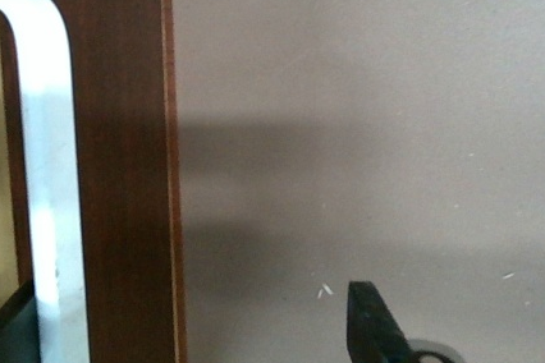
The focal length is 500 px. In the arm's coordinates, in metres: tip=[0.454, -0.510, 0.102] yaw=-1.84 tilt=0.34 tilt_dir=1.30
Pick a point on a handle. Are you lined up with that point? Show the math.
Handle: at (33, 17)
Spot straight below the gripper: (283, 219)
Gap right in the picture ≈ -0.023 m
Gap up in the picture ≈ 0.092 m
Picture right, in the arm's axes = (cos(yaw), sin(yaw)) = (cos(-1.84), sin(-1.84)) = (-0.266, -0.964)
Picture up, in the arm's axes = (-sin(yaw), cos(yaw)) = (0.964, -0.266)
Move = gap right × picture right + gap up × picture up = -0.023 × (-0.266, -0.964) + 0.092 × (0.964, -0.266) = (0.095, -0.002) m
Target = tip + move = (0.454, -0.510) + (0.095, -0.002) = (0.549, -0.512) m
Distance to move = √(0.095² + (-0.002)²) = 0.095 m
Lined up (within 0.02 m)? 0.095 ≥ 0.02, so no
